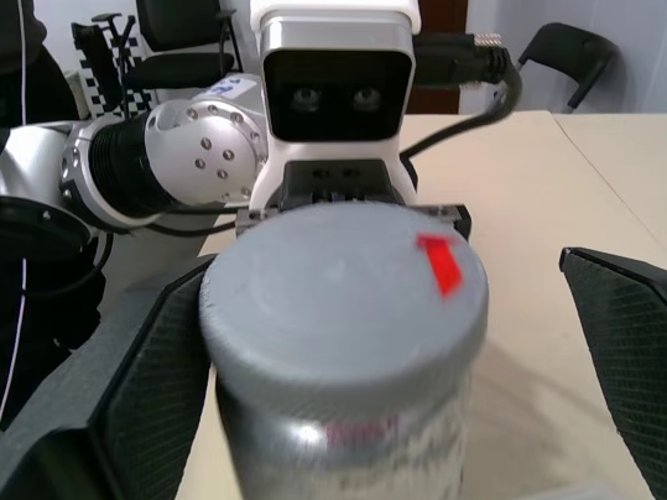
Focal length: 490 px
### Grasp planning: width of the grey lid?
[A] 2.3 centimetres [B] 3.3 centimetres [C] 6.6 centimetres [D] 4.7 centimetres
D

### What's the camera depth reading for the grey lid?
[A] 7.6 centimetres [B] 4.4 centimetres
A

